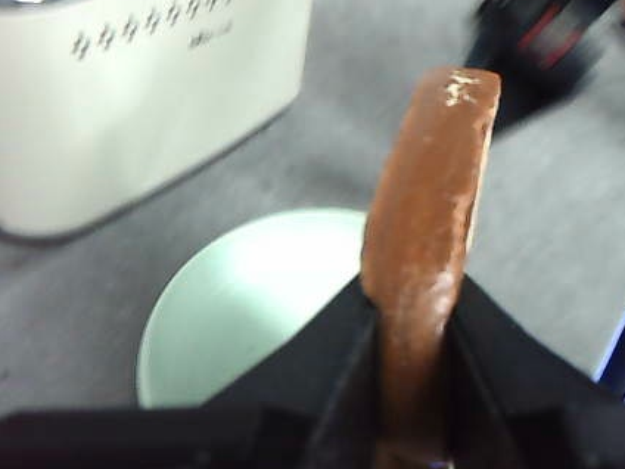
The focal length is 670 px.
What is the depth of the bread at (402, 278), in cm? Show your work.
Actual size ≈ 1.6 cm
Endpoints: (360, 273), (460, 287)
Apparent size = sqrt((460 - 360)^2 + (287 - 273)^2) = 101 px
Distance from the camera = focal length * actual size / apparent size = 670 * 1.6 / 101 = 10.6 cm
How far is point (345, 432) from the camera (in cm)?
9.2
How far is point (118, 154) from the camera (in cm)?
39.1
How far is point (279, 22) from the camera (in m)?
0.451
